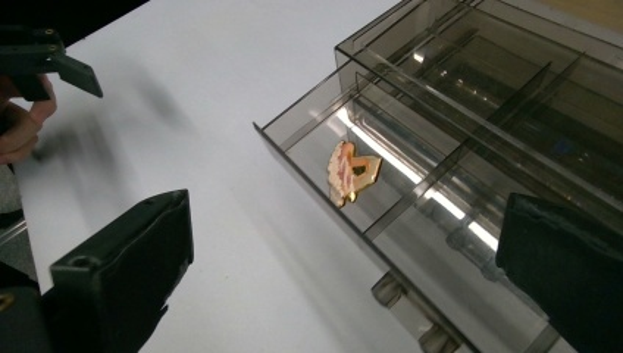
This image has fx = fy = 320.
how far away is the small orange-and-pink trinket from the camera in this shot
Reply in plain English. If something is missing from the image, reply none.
16.7 cm from the camera.
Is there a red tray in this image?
No.
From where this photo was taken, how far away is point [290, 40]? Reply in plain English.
Roughly 35.5 cm from the viewpoint.
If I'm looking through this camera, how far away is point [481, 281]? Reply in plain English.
Estimated at 20.2 cm.
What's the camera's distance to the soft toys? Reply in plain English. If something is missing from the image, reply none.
none
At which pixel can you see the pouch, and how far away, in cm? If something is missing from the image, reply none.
none
